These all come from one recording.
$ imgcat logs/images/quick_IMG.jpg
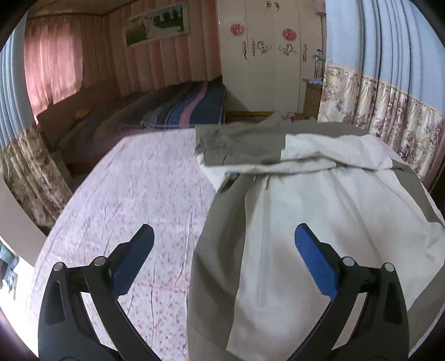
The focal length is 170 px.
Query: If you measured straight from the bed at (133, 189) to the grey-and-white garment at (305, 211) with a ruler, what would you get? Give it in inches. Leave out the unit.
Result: 12.9
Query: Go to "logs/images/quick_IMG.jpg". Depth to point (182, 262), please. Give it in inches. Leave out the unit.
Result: 8.2
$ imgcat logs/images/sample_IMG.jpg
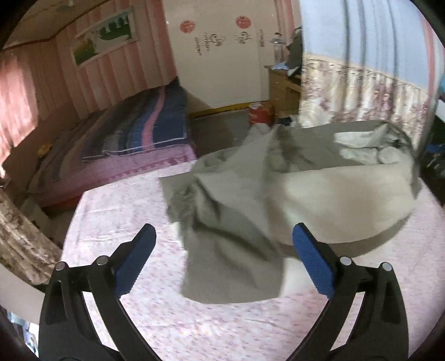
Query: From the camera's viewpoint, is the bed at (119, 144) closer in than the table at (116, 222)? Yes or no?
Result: no
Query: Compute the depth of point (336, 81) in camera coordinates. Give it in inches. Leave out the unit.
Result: 13.5
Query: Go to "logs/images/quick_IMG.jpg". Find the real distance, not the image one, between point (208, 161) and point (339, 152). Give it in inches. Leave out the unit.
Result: 10.8
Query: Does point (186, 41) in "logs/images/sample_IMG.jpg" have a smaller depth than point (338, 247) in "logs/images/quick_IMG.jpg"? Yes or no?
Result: no
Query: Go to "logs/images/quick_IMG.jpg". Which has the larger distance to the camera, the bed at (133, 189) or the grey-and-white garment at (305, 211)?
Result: bed
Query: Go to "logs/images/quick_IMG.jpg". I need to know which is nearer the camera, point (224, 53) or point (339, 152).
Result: point (339, 152)
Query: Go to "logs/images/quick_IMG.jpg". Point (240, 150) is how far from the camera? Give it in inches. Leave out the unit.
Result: 12.9
